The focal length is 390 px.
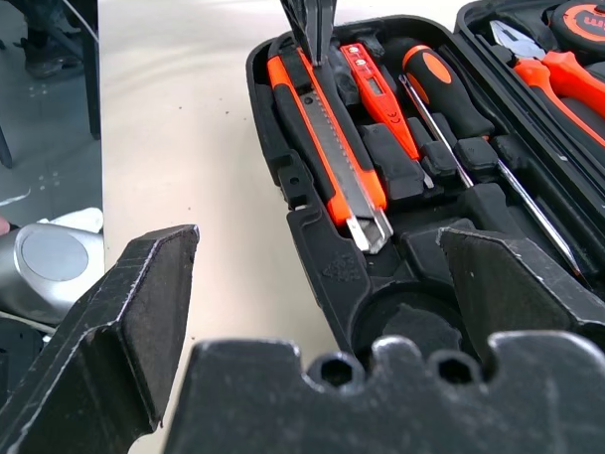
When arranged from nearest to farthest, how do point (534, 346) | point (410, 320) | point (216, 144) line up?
point (534, 346), point (410, 320), point (216, 144)

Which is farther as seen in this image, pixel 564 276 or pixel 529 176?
pixel 529 176

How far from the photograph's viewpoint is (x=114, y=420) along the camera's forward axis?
6.2 cm

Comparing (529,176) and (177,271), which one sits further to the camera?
(529,176)

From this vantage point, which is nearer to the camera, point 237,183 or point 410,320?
point 410,320

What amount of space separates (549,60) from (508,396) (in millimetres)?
274

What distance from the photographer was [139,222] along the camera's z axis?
22.1 centimetres

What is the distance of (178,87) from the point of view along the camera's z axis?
0.285m

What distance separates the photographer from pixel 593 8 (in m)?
0.281

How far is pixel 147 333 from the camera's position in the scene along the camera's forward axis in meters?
0.066

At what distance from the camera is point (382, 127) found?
0.736 feet

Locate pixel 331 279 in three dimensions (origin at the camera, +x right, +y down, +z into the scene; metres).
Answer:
(0.013, 0.023, 0.174)

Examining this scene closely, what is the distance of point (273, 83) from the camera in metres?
0.234

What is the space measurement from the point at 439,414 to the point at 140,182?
229 mm

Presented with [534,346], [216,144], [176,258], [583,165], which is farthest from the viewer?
[216,144]

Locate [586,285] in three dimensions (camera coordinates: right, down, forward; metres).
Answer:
(0.130, 0.027, 0.182)

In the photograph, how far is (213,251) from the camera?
210 millimetres

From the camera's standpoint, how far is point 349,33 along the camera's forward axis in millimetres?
275

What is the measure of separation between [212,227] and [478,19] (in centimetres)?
24.2

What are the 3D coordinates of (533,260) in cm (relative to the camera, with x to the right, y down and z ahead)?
(4.2, 0.6, 7.1)

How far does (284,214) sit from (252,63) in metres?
0.100

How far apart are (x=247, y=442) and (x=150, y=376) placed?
0.106 ft

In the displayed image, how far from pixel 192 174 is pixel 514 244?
7.84 inches
